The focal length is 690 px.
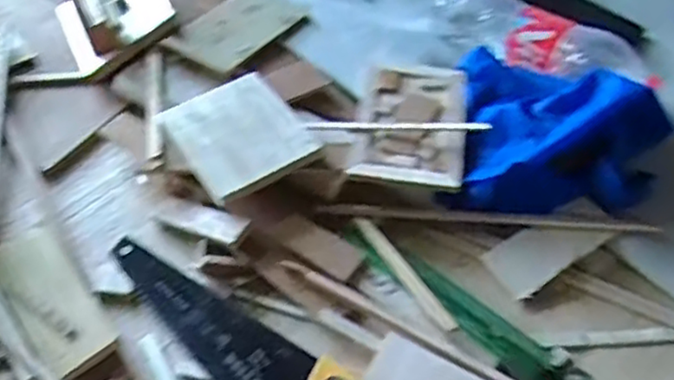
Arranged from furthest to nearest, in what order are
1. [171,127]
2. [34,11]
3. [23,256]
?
[34,11], [171,127], [23,256]

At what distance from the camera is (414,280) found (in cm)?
71.3

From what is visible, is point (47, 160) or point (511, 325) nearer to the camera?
point (511, 325)

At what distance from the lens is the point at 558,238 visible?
2.511ft

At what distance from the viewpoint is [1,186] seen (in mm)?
842

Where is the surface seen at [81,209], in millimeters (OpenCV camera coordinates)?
(-309, 24, 833)

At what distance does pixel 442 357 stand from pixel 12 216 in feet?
1.726

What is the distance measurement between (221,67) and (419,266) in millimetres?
371

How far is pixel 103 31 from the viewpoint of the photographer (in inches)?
36.09

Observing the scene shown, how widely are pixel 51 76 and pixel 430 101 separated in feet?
1.711

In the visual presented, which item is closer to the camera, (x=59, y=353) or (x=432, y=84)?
(x=59, y=353)

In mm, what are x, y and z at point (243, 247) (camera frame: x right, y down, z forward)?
(-103, 63, 752)

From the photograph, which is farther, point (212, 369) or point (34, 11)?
point (34, 11)

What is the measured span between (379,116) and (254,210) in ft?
0.652

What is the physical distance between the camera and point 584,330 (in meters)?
0.705

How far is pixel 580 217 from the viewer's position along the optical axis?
30.39 inches

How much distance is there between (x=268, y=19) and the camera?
0.968 m

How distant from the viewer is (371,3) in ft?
3.415

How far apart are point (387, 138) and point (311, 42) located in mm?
234

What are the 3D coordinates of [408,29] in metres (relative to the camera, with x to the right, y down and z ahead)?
(0.104, -0.233, 0.999)

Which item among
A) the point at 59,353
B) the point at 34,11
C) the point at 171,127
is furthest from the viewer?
the point at 34,11

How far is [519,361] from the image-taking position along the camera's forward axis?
66.7 cm

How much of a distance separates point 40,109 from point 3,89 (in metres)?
0.057
